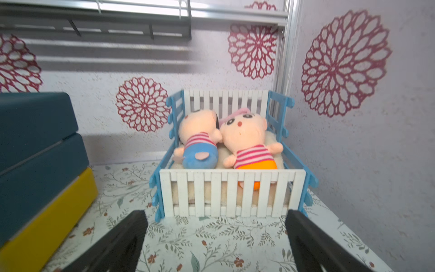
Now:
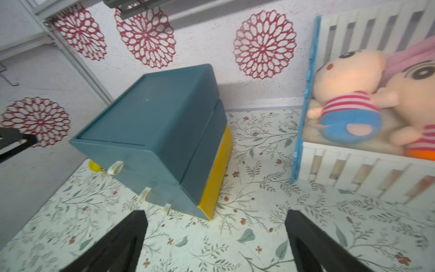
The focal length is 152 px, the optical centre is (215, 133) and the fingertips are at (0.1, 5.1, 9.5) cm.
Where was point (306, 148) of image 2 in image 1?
[162, 173]
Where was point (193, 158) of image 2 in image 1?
out of view
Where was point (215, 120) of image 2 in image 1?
[64, 153]
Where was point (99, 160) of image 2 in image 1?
out of view
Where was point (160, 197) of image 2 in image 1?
out of view
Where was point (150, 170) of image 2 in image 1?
out of view
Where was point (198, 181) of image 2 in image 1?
out of view
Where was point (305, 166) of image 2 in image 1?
[166, 197]
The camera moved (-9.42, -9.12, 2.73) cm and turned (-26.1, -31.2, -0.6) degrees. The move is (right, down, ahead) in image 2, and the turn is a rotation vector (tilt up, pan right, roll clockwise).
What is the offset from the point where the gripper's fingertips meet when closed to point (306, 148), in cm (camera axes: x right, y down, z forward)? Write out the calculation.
Match in image 1: (162, 173)
Lens distortion: small
Corrected for the turn = (162, 173) rotated by (26.1, 31.2, 0.6) degrees = (249, 100)
Disparity in x = 249 - 306 = -57 px
Pixels from centre = 249 - 215 = 34 px
Depth = (focal length · move right - pixels from centre · move ahead) / disparity = (152 · (-9.42) - 34 · 2.73) / (-57) = (-1431.84 - 92.82) / (-57) = -1524.66 / (-57) = 26.7 cm
Right of the camera ≈ 15.9 cm
Down from the camera ≈ 2.4 cm
Offset = (right, down, depth) - fingertips = (15.9, 2.4, 26.7) - (0.1, 5.1, 9.5) = (15.8, -2.7, 17.2) cm
Between the fingers? no
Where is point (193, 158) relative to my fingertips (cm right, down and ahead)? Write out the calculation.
Match in image 1: out of view, so can't triangulate
Depth ≈ 25.4 cm
Right of the camera ≈ -3.7 cm
Down from the camera ≈ 4.0 cm
Offset = (right, down, depth) - fingertips = (-3.7, 4.0, 25.4) - (0.1, 5.1, 9.5) = (-3.8, -1.1, 15.9) cm
Between the fingers? no
